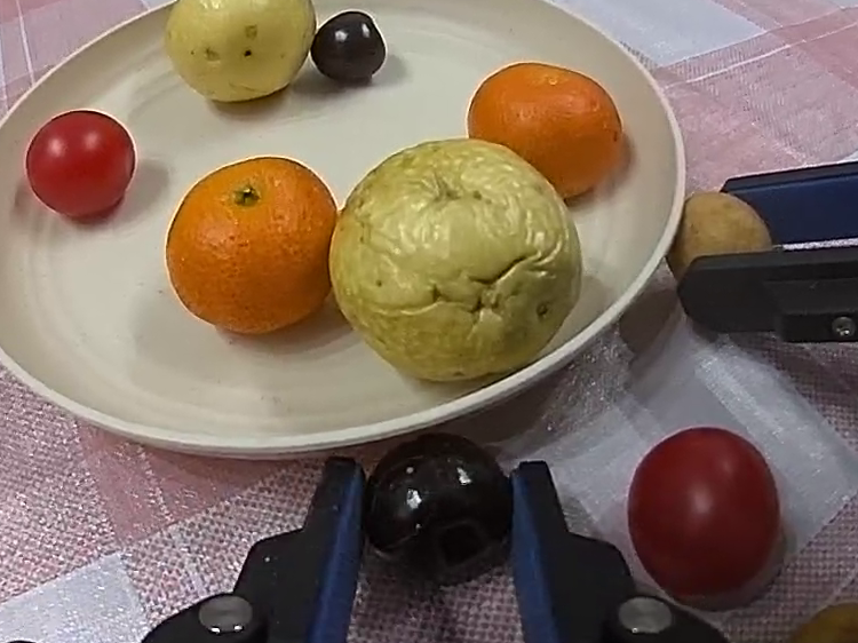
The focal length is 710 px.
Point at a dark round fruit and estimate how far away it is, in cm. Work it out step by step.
Pixel: (349, 45)
Opposite edges: (318, 72), (379, 31)
Size in pixels = sqrt((379 - 318)^2 + (72 - 31)^2) = 73 px
True size ≈ 2.4 cm
Depth = focal length * true size / size in pixels = 710 * 2.4 / 73 = 23.3 cm
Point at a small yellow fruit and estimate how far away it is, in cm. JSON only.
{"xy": [850, 630], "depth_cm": 10.1}
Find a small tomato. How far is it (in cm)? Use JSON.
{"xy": [80, 161], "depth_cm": 17.0}
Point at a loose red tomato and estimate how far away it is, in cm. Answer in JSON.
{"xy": [704, 510], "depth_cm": 10.8}
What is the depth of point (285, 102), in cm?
22.1
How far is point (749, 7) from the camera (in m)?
0.29
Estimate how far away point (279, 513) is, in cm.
13.4
